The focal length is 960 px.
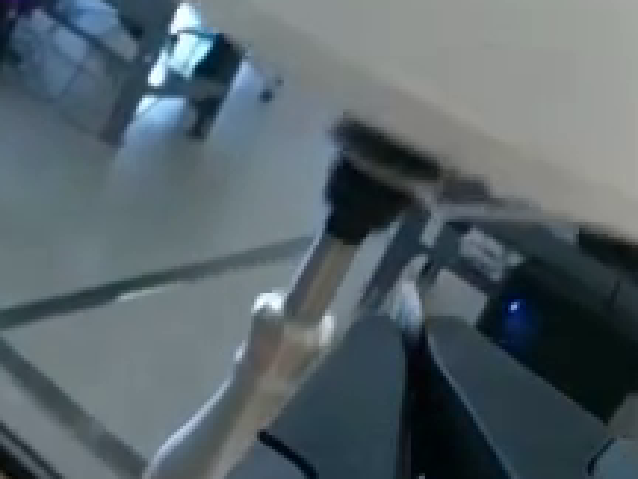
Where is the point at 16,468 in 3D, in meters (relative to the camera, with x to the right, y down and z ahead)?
(-0.191, 0.144, 0.616)

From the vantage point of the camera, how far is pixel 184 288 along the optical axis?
282.3cm

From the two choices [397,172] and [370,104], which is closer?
[370,104]

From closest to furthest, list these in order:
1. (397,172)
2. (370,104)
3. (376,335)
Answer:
(376,335) → (370,104) → (397,172)

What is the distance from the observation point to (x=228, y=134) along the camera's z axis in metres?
4.156

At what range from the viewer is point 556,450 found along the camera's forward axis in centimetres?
7.4

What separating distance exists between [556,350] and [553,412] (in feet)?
9.088

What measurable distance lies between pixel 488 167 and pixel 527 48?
1.51 inches

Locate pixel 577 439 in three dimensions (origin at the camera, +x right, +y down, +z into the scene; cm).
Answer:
(2.0, 1.6, 7.6)

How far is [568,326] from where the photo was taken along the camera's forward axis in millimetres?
2724

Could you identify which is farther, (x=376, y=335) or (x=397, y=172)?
(x=397, y=172)

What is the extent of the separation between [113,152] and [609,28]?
3.249 meters

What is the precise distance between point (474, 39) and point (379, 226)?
132 mm

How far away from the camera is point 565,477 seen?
69mm

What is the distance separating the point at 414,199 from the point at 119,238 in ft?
8.433

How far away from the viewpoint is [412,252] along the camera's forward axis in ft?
10.855

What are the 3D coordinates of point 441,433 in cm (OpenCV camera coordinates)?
(1.2, 1.8, 9.2)

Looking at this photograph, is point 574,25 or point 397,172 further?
point 397,172

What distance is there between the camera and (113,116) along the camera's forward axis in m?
3.489

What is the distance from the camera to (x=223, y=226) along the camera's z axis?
3.336m

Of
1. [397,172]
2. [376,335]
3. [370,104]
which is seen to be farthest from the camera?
[397,172]

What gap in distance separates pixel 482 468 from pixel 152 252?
2.883 metres

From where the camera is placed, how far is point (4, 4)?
133.70 inches
